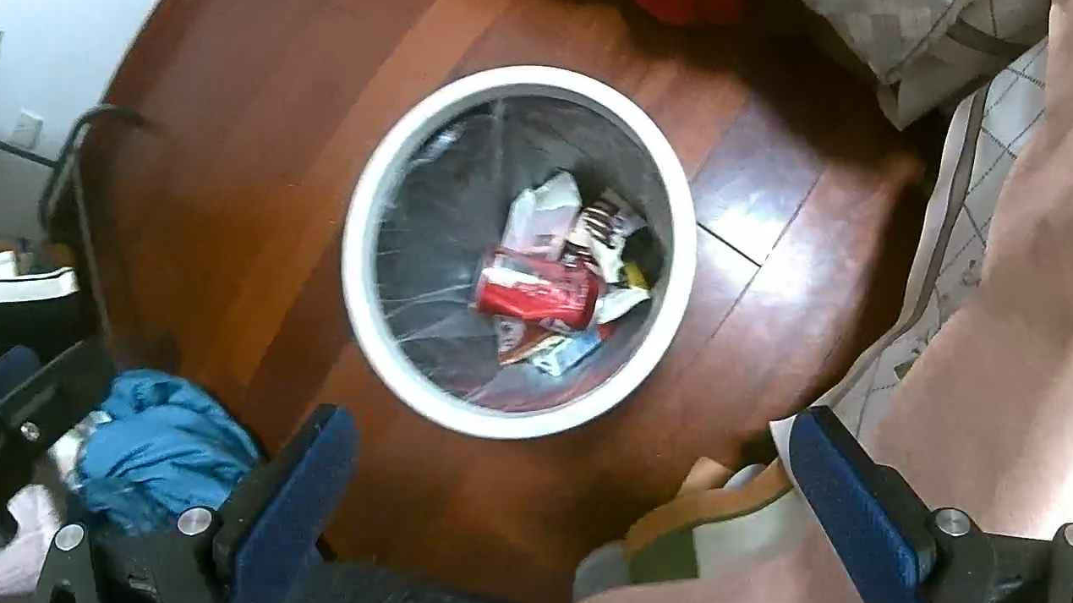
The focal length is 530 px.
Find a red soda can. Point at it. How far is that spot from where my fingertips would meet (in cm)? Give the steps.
Where the fingertips would meet: at (575, 406), depth ≈ 12.9 cm
Red soda can: at (522, 286), depth ≈ 45.5 cm
Ahead = object depth - fingertip depth = 45.5 - 12.9 = 32.6 cm
Right of the fingertips ≈ -4.3 cm
Down from the fingertips ≈ -1.5 cm
Straight-line distance = √(ahead² + right² + down²) = √(32.6² + (-4.3)² + (-1.5)²) = 32.9 cm
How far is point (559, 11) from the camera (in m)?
0.671
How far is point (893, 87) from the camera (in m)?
0.488
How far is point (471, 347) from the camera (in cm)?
44.9
